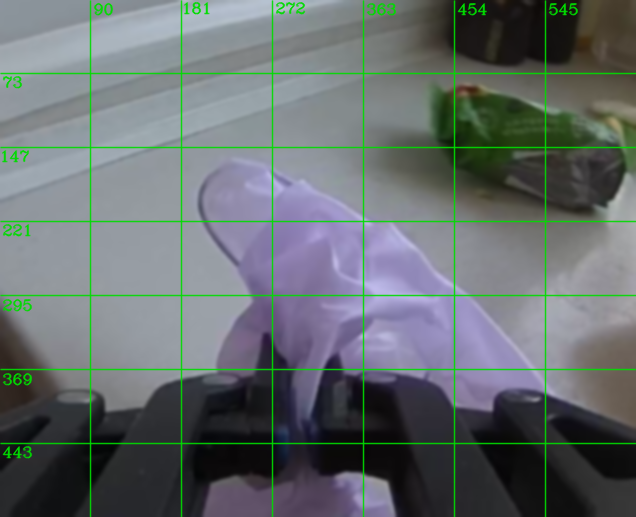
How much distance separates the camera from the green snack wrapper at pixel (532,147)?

28.6 centimetres.

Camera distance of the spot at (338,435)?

9.9 centimetres.

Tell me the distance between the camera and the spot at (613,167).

28.5 centimetres.

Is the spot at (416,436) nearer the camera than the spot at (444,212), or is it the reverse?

The spot at (416,436).

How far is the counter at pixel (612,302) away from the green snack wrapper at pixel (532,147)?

8.1 centimetres.

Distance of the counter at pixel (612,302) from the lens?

25.9 centimetres.

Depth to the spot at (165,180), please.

28.4 centimetres.

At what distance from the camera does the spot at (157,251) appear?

25.0 centimetres.

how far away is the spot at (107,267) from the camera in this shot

24.0 centimetres.

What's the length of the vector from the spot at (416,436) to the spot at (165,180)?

22.4 centimetres.

